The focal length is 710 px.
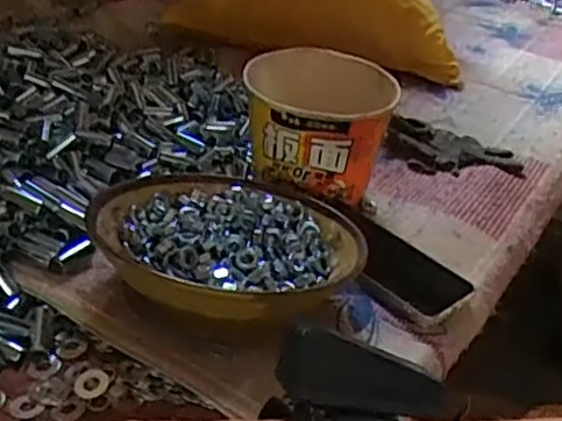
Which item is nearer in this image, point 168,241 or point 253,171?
point 168,241

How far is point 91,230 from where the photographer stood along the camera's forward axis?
1.553 ft

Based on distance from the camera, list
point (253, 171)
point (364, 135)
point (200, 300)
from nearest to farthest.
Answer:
point (200, 300), point (364, 135), point (253, 171)

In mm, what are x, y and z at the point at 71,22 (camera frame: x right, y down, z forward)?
(-258, -232, 899)

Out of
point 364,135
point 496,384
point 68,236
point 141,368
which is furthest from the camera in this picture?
point 496,384

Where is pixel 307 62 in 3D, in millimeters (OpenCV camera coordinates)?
(27, -147, 708)

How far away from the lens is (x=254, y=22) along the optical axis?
3.388 ft

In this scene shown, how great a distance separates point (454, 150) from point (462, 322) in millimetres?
284

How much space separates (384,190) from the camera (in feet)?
2.365

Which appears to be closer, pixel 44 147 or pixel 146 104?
pixel 44 147

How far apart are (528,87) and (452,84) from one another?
12.3 centimetres

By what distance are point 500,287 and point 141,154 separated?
350 mm

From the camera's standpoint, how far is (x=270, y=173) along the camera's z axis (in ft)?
2.141

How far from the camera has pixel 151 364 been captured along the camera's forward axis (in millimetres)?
470

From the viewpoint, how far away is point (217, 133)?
2.493 ft

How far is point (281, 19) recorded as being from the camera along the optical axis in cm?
102.1

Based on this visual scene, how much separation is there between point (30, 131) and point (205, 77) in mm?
269

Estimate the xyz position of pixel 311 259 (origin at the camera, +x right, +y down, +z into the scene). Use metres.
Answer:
(0.022, 0.036, 0.523)

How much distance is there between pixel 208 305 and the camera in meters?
0.432

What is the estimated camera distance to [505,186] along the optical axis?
763mm

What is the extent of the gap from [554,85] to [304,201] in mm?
612

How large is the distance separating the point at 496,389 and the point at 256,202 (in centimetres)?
77.5
